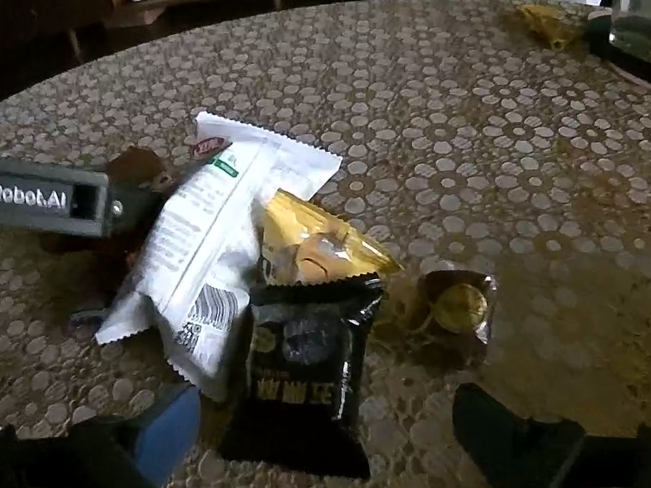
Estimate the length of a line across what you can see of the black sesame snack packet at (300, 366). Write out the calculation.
Physical size ≈ 6.9 cm
Endpoints: (293, 469), (307, 285)
Apparent size = √((307 - 293)² + (469 - 285)²) = 185 px
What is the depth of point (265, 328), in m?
0.19
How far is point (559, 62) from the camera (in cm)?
33.2
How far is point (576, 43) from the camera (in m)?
0.35
